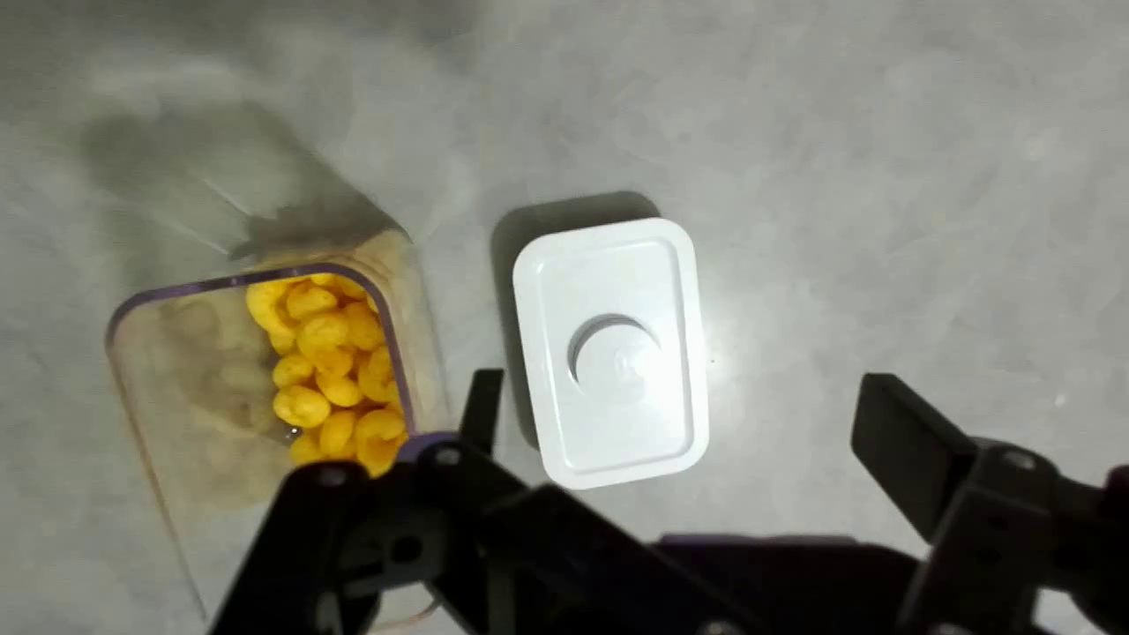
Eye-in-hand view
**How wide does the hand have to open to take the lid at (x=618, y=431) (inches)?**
4.3

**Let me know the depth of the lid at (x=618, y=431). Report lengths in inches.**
16.8

